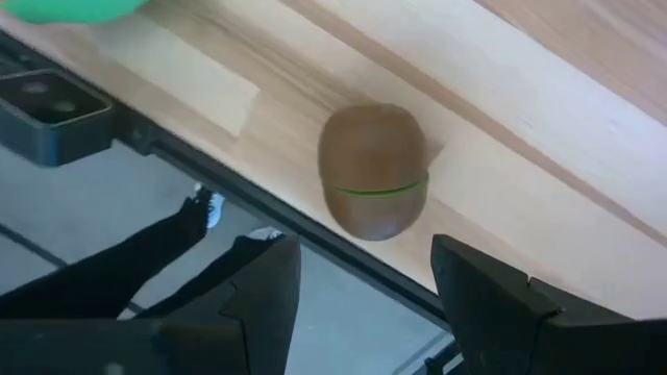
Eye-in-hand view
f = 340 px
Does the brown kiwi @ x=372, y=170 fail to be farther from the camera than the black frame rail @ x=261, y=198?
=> Yes
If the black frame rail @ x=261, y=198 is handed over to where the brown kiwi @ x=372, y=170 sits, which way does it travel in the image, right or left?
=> Right
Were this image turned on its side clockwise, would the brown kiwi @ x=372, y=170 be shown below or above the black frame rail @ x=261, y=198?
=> Below
